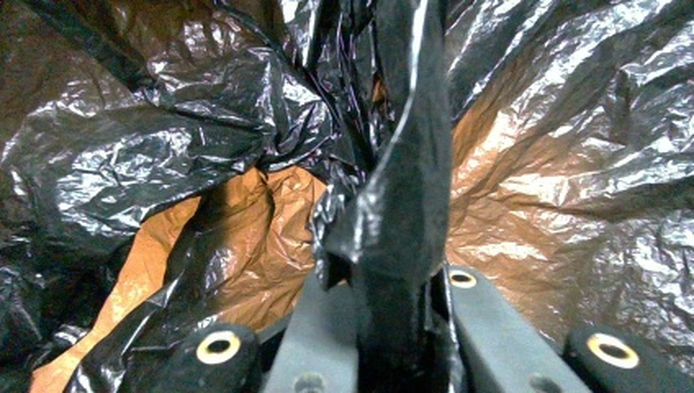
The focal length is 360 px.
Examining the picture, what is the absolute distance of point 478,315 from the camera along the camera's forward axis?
0.065 metres

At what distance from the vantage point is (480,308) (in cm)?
6.6

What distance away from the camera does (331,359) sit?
5.5 cm
